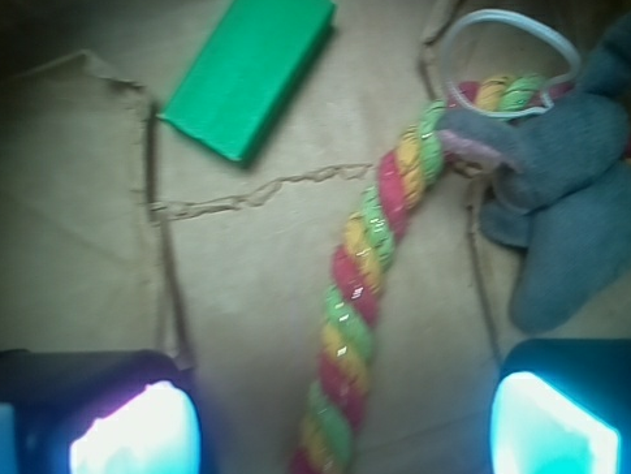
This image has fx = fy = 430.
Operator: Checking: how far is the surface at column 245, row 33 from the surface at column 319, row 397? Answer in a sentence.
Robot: It's about 11.9 centimeters.
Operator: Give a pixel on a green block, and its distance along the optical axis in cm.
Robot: column 249, row 59, 13.4 centimeters
